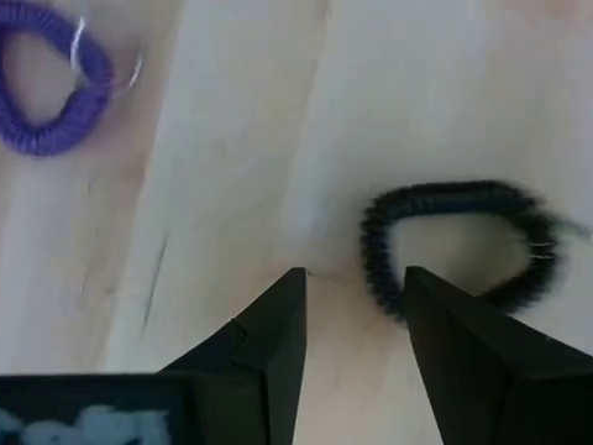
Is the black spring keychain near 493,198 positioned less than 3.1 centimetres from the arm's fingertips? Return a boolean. False
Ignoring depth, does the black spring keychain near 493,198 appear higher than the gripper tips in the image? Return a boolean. True.
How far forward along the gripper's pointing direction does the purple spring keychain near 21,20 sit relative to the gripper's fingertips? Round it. 4 centimetres.
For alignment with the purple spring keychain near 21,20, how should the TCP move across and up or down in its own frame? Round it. The gripper should go 10 centimetres to the left and 7 centimetres up.
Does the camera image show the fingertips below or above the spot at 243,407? In the camera image, the fingertips are above the spot at 243,407.
